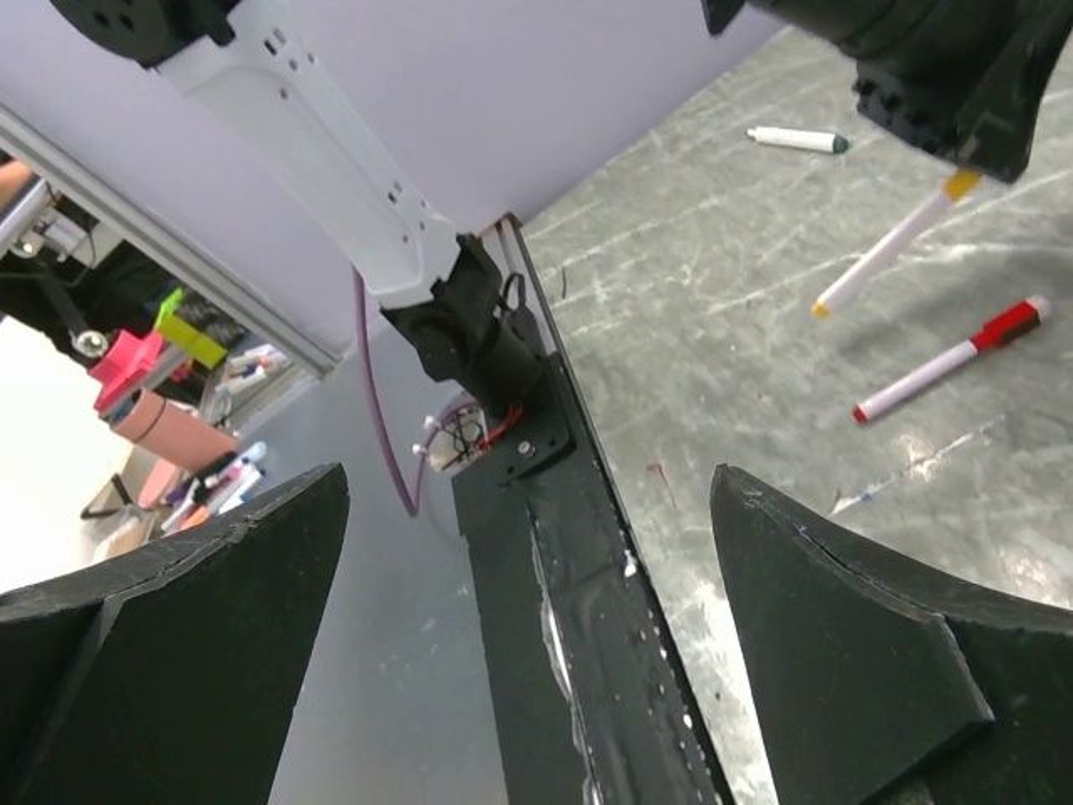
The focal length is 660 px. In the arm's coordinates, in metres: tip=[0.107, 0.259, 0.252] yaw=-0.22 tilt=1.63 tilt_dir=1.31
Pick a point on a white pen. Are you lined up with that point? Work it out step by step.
White pen: at (926, 217)
Where the gripper would land if lowered vertically: (847, 752)
Offset right in the picture ≈ 0.134 m
Offset up in the picture ≈ 0.231 m
Picture right, in the arm's axes = (cos(yaw), sin(yaw)) = (cos(-0.22), sin(-0.22)) = (0.976, -0.218)
Picture up, in the arm's axes = (-sin(yaw), cos(yaw)) = (0.218, 0.976)
Move = offset right × picture right + offset up × picture up = 0.134 × (0.976, -0.218) + 0.231 × (0.218, 0.976) = (0.181, 0.196) m
Target = tip + move = (0.107, 0.259) + (0.181, 0.196) = (0.288, 0.455) m
Length of the move = √(0.181² + 0.196²) = 0.267 m
Lined up (within 0.02 m)? 0.267 ≥ 0.02, so no
